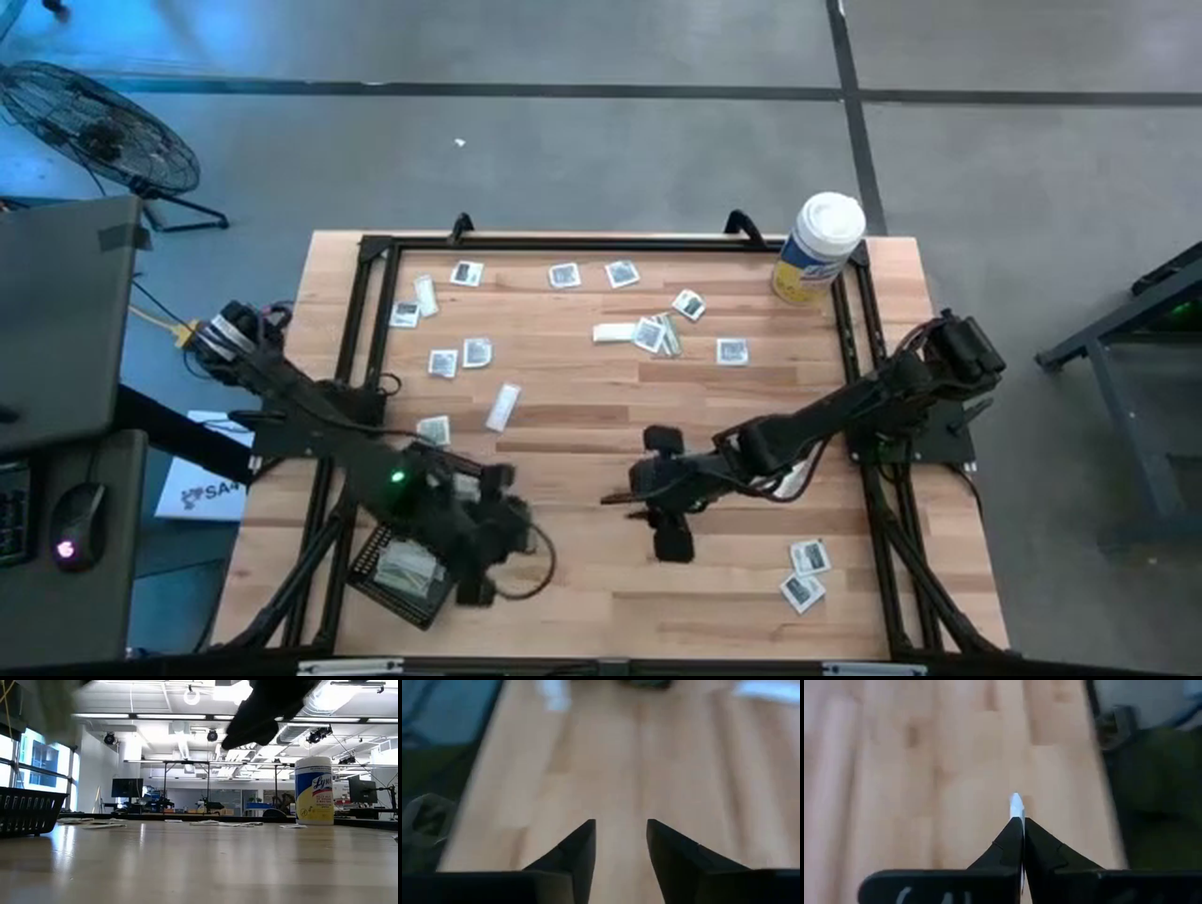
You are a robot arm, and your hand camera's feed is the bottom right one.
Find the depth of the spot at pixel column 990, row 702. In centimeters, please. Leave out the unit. 28.6
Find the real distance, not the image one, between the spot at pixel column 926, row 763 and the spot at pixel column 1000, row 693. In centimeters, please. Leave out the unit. 14.7
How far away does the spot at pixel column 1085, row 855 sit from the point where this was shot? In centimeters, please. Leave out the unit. 24.6
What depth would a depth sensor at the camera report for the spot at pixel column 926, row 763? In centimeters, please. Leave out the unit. 25.5
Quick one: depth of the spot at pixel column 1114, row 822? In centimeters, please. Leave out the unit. 26.0
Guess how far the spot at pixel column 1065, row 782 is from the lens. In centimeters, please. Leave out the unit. 26.7
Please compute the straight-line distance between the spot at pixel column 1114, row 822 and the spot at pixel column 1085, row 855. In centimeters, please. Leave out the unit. 6.0
